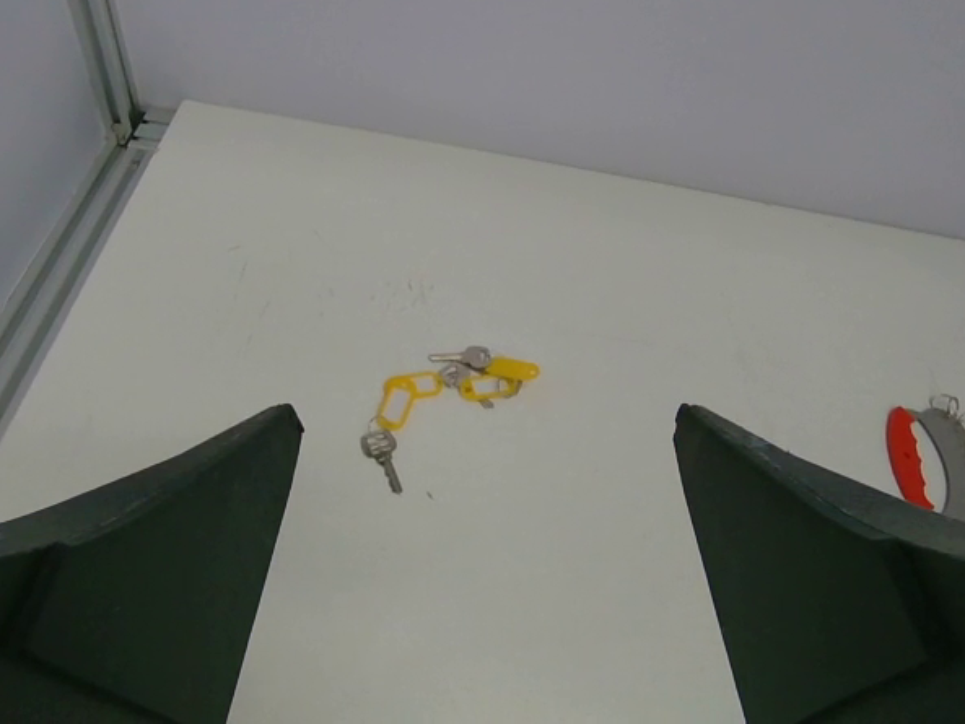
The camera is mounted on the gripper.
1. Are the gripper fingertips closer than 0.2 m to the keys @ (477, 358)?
no
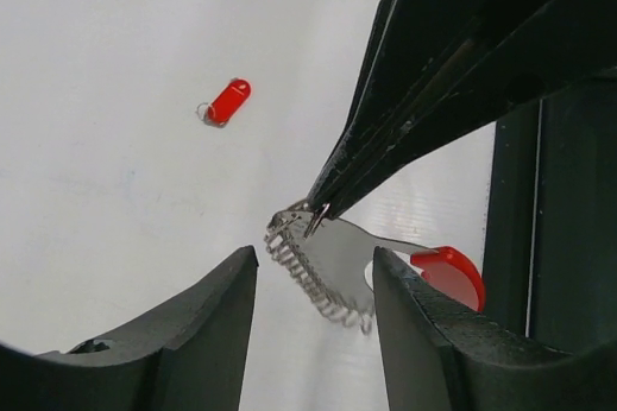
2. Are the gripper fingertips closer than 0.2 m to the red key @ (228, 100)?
no
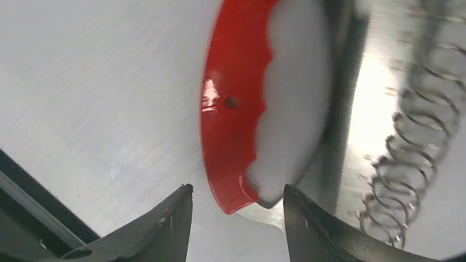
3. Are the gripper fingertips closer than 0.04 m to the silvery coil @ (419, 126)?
no
